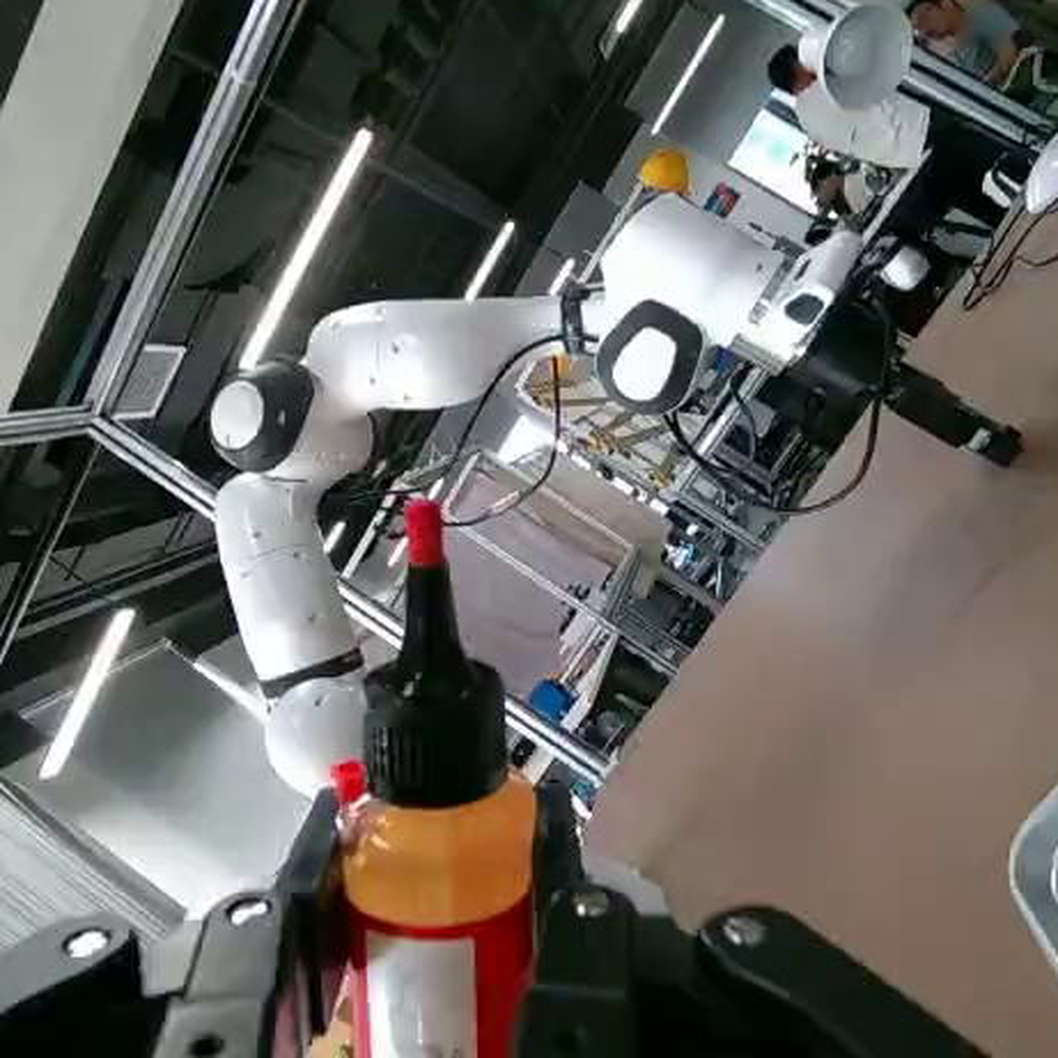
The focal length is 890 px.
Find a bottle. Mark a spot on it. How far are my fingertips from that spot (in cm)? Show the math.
Where the fingertips would meet: pixel (450, 822), depth ≈ 15.6 cm
Bottle: pixel (437, 857), depth ≈ 12.2 cm
Forward = object depth - fingertip depth = 12.2 - 15.6 = -3.4 cm
Right of the fingertips ≈ 0.0 cm
Down from the fingertips ≈ -0.7 cm
Total distance = √(forward² + right² + down²) = √((-3.4)² + 0.0² + (-0.7)²) = 3.5 cm
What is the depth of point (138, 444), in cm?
162.7
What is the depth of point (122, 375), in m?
1.629
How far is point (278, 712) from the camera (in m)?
0.839
